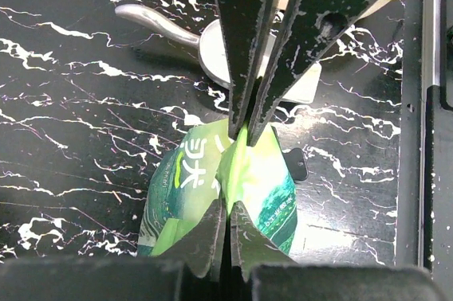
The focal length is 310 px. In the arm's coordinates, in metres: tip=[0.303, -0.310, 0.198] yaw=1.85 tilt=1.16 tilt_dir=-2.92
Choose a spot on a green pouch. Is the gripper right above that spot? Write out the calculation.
Green pouch: pixel (210, 163)
Going straight down, the gripper lands at: (227, 208)
Error right in the image ≈ -0.007 m
Error up in the image ≈ 0.029 m
Image right, in the arm's axes = (cos(yaw), sin(yaw)) = (cos(1.85), sin(1.85)) = (-0.276, 0.961)
Image up, in the arm's axes = (-sin(yaw), cos(yaw)) = (-0.961, -0.276)
Move = error right · image right + error up · image up = -0.007 · (-0.276, 0.961) + 0.029 · (-0.961, -0.276) = (-0.026, -0.015) m
Target = tip + move = (0.303, -0.310) + (-0.026, -0.015) = (0.277, -0.325) m
Length of the move = √((-0.026)² + (-0.015)²) = 0.030 m
Lined up (within 0.02 m)? 0.030 ≥ 0.02, so no
